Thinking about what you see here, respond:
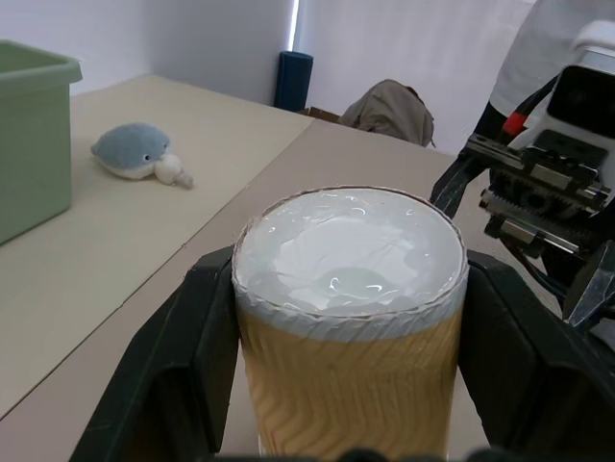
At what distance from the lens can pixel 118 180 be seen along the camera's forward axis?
0.443 metres

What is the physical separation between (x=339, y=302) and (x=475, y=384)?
0.035 metres

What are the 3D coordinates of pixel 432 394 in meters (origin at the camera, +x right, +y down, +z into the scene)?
(0.026, 0.034, 0.079)

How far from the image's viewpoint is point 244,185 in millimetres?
482

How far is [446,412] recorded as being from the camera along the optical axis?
0.088 meters

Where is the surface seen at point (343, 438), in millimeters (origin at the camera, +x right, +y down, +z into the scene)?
(7, 43, 78)

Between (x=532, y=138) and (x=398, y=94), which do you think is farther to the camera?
(x=398, y=94)

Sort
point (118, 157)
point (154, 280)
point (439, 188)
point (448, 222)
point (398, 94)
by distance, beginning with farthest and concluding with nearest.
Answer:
point (398, 94), point (118, 157), point (154, 280), point (439, 188), point (448, 222)

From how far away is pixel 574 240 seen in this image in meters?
0.194

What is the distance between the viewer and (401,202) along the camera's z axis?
3.85 inches

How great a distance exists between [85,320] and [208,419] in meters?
0.264

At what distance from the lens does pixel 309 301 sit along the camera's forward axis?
2.75 inches

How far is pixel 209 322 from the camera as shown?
67 millimetres

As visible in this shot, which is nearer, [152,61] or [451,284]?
[451,284]

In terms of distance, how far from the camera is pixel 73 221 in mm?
372

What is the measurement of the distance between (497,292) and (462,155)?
0.155 m

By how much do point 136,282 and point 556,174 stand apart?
1.009 ft

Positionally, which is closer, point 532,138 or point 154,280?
point 532,138

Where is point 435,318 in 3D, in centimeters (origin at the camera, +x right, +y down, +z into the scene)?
(2.3, 1.6, 6.9)

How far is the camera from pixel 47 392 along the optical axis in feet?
0.772

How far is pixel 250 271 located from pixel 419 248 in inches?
1.45

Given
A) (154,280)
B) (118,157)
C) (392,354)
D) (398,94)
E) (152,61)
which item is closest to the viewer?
(392,354)
